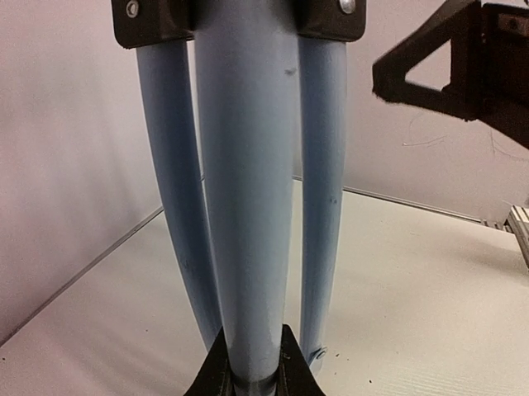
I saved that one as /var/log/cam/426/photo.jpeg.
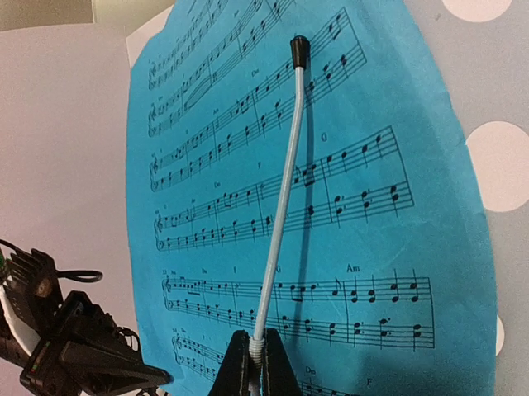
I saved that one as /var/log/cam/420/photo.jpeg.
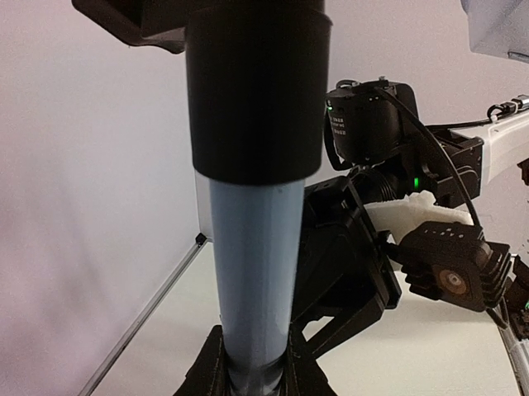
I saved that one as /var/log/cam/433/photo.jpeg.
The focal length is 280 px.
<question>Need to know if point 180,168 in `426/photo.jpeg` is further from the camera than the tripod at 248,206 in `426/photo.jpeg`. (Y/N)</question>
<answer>Y</answer>
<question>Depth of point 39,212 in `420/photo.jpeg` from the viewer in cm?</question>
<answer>53.0</answer>
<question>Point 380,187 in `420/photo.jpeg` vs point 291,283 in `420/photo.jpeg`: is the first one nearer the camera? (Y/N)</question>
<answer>Y</answer>
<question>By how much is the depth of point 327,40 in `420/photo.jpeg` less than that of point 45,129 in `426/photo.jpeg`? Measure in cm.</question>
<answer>20.1</answer>
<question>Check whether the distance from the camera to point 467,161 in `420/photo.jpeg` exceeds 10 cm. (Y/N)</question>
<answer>N</answer>
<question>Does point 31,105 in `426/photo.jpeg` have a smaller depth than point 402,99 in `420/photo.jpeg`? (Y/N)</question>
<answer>N</answer>
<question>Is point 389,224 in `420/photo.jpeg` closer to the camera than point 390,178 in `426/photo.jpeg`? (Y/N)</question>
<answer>Y</answer>
